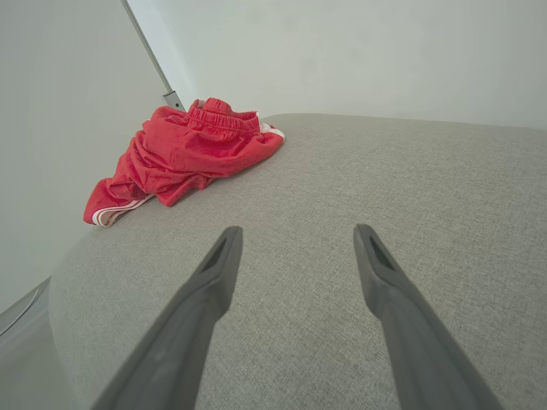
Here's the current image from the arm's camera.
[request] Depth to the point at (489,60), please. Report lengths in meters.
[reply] Close to 0.386m.
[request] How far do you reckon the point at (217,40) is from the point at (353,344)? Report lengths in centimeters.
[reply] About 88.2cm apart.
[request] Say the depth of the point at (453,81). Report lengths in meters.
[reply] Looks like 0.437m.
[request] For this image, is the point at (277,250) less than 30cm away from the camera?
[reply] Yes
